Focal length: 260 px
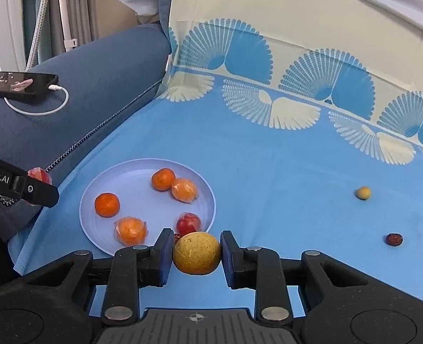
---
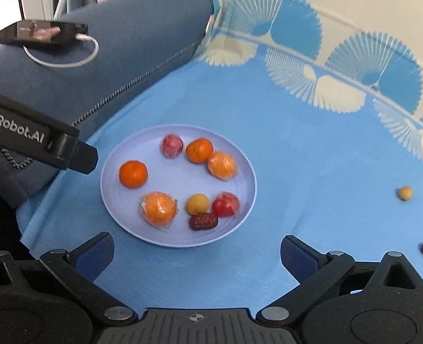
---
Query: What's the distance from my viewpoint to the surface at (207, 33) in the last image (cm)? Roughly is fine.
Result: 62 cm
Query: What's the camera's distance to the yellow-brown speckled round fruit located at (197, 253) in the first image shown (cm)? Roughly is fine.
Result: 12 cm
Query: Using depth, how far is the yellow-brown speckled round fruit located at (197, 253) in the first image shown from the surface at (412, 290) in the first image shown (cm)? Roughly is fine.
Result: 39 cm
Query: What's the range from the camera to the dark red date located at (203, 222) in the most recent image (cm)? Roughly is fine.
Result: 30 cm
